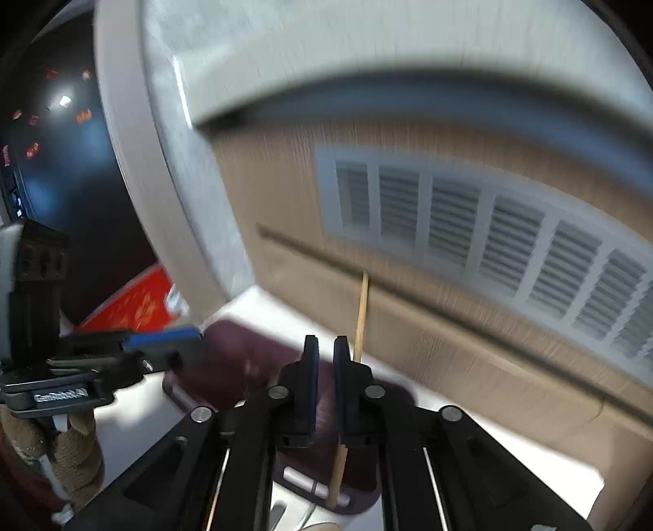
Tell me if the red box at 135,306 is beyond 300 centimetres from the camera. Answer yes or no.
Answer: no
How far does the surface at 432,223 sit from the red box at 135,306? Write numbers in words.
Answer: one hundred sixty-seven centimetres
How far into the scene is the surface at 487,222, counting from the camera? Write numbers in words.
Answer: eleven centimetres
